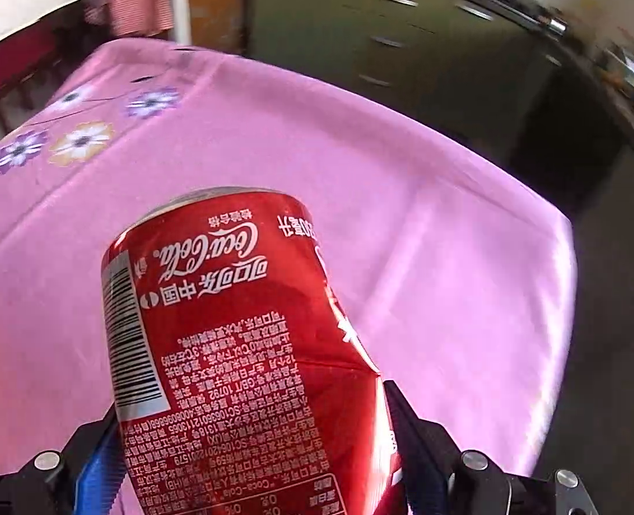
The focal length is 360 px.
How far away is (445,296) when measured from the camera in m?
0.23

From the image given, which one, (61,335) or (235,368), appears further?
(61,335)

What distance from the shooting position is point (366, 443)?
70mm

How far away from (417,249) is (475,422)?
121 millimetres

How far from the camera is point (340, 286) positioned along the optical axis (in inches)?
8.55

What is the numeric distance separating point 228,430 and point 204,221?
0.151 ft

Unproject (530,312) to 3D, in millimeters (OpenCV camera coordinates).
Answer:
(162, 35, 232)

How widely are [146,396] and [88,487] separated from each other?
0.03m

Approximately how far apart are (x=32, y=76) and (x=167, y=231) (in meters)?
1.83

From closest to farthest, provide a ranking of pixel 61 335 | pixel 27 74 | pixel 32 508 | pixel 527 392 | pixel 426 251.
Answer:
pixel 32 508
pixel 61 335
pixel 527 392
pixel 426 251
pixel 27 74

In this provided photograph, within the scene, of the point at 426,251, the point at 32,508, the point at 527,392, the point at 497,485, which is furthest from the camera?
the point at 426,251

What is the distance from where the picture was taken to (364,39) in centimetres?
137.6

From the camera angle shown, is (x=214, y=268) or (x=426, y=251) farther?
(x=426, y=251)

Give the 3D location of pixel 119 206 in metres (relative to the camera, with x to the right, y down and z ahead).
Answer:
(-0.139, -0.040, 0.227)

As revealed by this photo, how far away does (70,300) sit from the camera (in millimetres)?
180

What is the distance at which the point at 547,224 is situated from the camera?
0.885 ft

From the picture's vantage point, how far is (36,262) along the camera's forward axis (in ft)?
0.62

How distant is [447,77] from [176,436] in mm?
1694

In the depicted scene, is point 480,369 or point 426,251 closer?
point 480,369

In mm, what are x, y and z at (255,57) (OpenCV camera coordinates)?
(-259, -1014, 1586)

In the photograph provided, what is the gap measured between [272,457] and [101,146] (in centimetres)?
30.3

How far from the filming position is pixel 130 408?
6.5 cm

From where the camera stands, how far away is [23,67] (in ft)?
3.36
